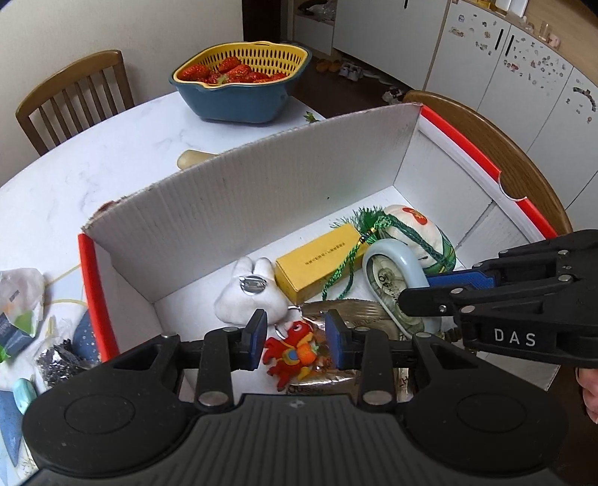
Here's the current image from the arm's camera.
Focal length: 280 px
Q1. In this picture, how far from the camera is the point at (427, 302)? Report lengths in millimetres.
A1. Roughly 147 millimetres

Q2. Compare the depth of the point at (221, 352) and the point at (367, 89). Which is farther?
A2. The point at (367, 89)

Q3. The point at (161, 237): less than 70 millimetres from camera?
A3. No

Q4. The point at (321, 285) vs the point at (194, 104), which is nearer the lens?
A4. The point at (321, 285)

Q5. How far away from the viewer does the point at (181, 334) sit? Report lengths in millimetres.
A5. Roughly 205 millimetres

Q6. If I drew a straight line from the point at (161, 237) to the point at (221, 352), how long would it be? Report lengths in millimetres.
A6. Roughly 115 millimetres

